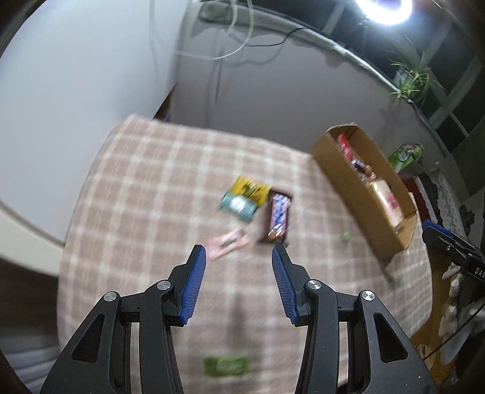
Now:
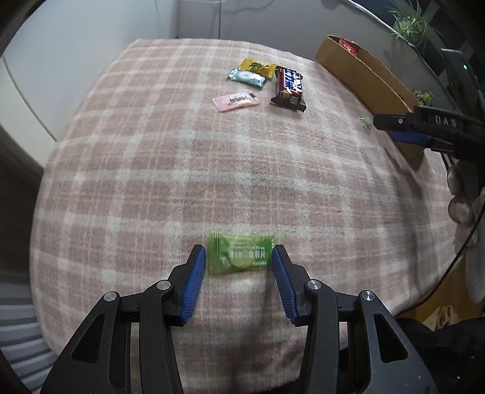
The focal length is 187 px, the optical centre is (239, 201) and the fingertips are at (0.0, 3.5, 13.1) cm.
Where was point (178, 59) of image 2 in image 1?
[173, 168]
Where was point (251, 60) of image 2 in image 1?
[244, 178]
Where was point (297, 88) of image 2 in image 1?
[282, 228]
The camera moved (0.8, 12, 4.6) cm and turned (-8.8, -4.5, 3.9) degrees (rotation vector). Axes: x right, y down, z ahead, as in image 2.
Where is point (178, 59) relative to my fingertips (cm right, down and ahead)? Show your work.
Match in image 1: (173, 168)
Lens distortion: too large to triangulate
Depth ≈ 19.2 cm
Right of the camera ≈ -8.3 cm
Down from the camera ≈ -19.6 cm
Offset = (right, down, depth) - fingertips = (-8.3, -19.6, 19.2) - (0.0, 3.5, 13.1) = (-8.3, -23.1, 6.1) cm
If I closed now, would that point be between the fingertips? no
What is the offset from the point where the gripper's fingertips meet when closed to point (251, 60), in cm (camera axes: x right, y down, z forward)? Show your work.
Match in image 1: (244, 178)
Lens distortion: too large to triangulate
Depth ≈ 19.8 cm
Right of the camera ≈ 1.6 cm
Down from the camera ≈ -19.0 cm
Offset = (right, down, depth) - fingertips = (1.6, -19.0, 19.8) - (0.0, 3.5, 13.1) = (1.6, -22.5, 6.7) cm
If I closed now, would that point be between the fingertips? no
